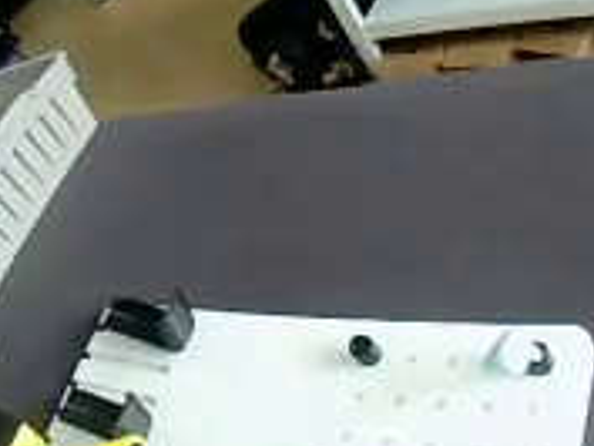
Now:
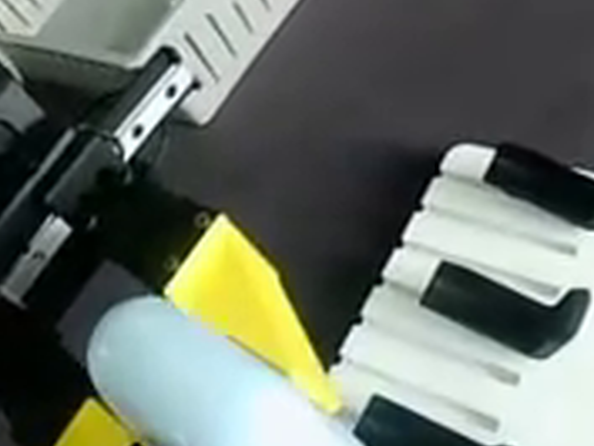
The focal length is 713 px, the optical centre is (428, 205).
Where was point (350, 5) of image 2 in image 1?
[73, 207]
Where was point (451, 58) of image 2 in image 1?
[124, 238]
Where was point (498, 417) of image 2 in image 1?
out of view
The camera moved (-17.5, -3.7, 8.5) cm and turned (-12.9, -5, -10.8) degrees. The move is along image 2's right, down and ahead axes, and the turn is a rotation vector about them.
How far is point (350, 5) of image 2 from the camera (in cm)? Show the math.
Same point in image 1: (73, 207)
Lens distortion: too large to triangulate
Estimated depth ≈ 44.5 cm
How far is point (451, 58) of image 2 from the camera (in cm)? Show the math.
Same point in image 1: (124, 238)
Lens distortion: too large to triangulate
Estimated depth ≈ 38.8 cm
